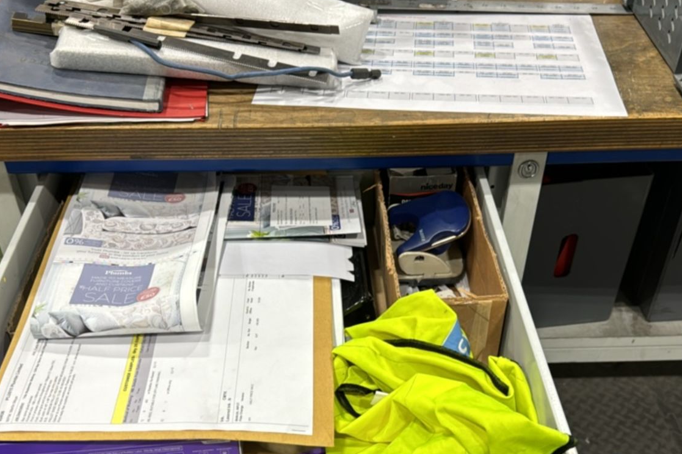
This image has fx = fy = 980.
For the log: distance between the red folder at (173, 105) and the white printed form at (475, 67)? 35 cm
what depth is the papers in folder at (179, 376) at 95 cm
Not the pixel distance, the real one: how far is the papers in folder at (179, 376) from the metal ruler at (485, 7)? 64 cm
